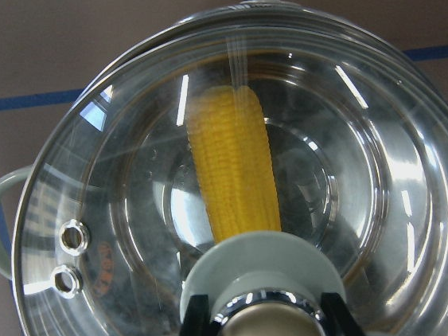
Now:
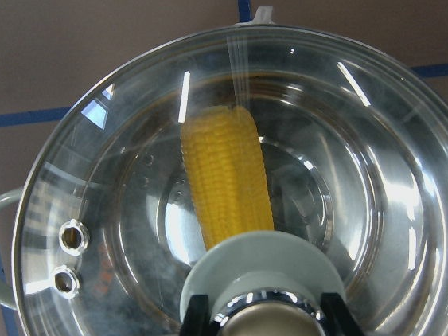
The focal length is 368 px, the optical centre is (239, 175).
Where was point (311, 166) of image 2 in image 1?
[316, 147]
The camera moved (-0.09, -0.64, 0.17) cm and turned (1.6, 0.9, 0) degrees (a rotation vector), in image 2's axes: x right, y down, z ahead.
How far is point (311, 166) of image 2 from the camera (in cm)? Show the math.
Match in image 1: (316, 147)
Lens distortion: small
Without the rotation = (316, 147) rotated by (-1.6, -0.9, 0) degrees = (310, 157)
Parallax in y = 157 - 166 = -9 px, too small to triangulate
Depth by eye: about 28.1 cm
